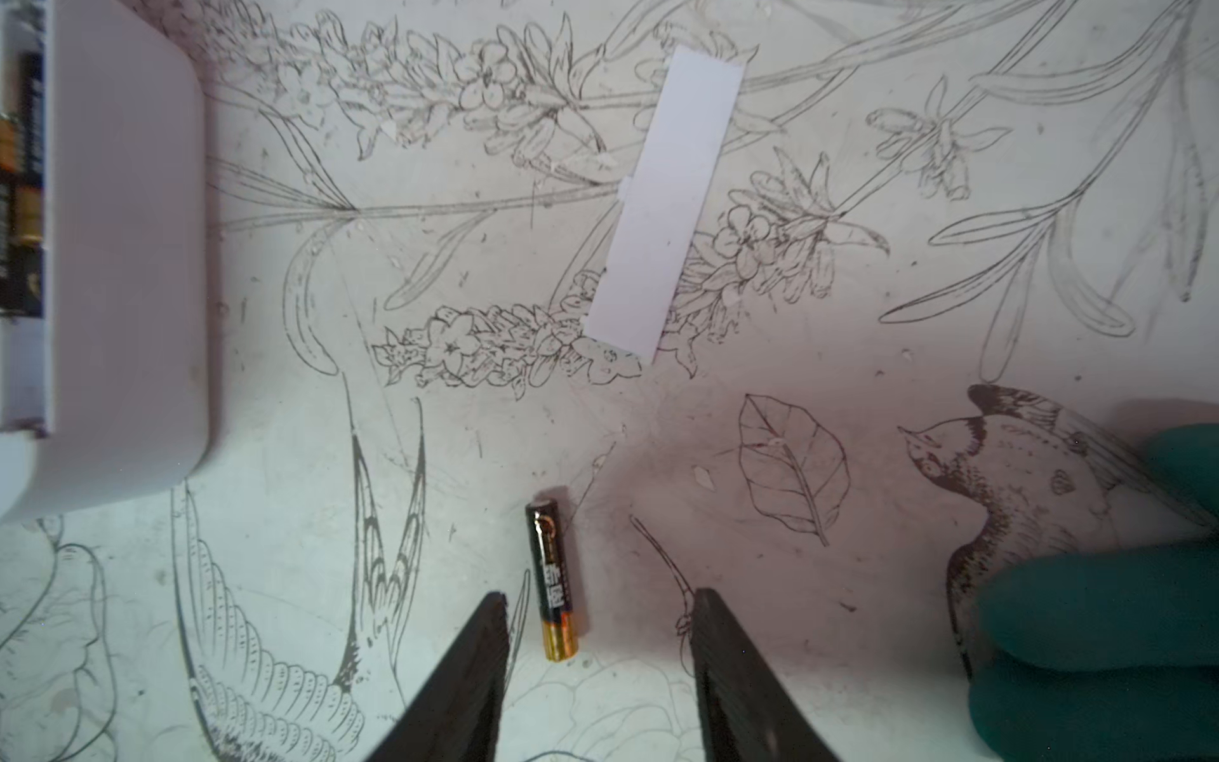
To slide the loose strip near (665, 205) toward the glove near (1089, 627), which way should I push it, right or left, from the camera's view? right
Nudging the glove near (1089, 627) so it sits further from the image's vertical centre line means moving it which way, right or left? right
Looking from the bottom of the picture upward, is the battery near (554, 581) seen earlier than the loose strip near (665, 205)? yes
